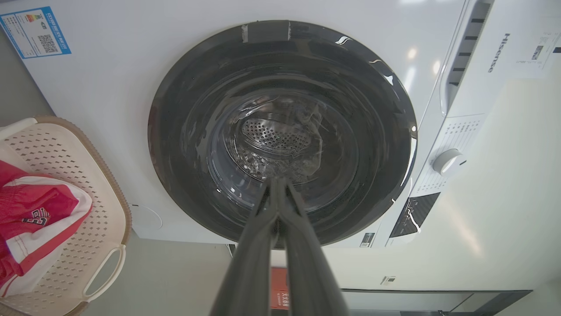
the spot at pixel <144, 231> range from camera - 64.1cm
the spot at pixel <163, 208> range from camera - 56.2cm
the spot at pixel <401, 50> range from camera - 30.7cm
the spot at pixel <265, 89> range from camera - 35.1cm
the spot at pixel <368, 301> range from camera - 184.4cm
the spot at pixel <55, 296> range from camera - 34.9cm
